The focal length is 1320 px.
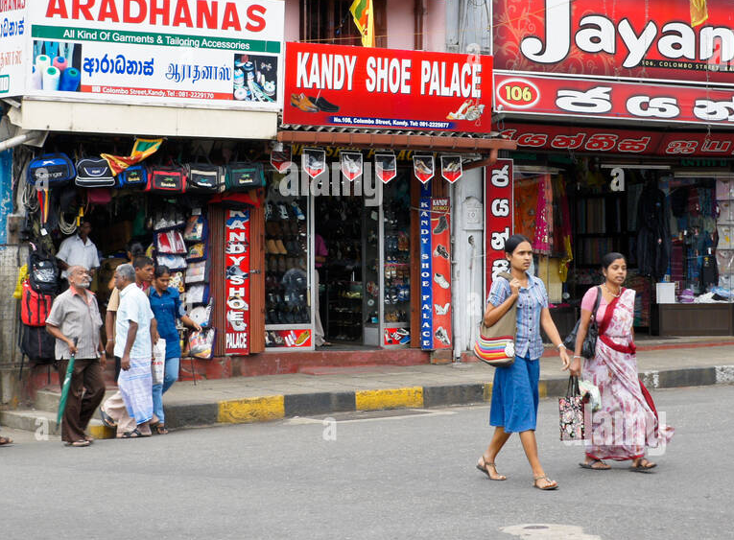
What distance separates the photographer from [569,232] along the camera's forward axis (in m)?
20.9

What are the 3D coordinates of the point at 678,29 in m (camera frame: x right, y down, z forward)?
(4.66, -3.60, 19.73)

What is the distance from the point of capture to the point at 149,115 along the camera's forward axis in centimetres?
1565

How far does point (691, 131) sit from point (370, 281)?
5.68 metres

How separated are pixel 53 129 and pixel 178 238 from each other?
2.51 metres

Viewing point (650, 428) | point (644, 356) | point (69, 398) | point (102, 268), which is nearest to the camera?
point (650, 428)

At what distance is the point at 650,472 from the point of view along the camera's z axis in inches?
383

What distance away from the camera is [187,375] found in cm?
1692

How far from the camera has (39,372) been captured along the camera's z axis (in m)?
15.4

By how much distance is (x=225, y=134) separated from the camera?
53.2 ft

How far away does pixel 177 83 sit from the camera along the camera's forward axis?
15.9m

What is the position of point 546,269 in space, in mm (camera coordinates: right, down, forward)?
(2790, -17, 20611)

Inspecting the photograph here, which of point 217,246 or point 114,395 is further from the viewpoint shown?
point 217,246

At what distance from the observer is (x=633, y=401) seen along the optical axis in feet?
32.1

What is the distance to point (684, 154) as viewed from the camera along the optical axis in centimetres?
2116

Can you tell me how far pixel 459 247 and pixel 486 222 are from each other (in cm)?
61

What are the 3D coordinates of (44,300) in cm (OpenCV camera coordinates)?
(-363, 35, 1478)

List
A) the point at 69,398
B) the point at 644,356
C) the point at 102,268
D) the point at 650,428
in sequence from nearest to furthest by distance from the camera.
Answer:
1. the point at 650,428
2. the point at 69,398
3. the point at 102,268
4. the point at 644,356

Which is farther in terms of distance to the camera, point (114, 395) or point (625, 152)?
point (625, 152)

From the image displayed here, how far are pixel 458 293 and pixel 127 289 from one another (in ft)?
22.5

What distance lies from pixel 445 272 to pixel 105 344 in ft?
20.9

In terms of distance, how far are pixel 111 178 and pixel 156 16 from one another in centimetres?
207

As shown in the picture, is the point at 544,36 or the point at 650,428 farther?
the point at 544,36
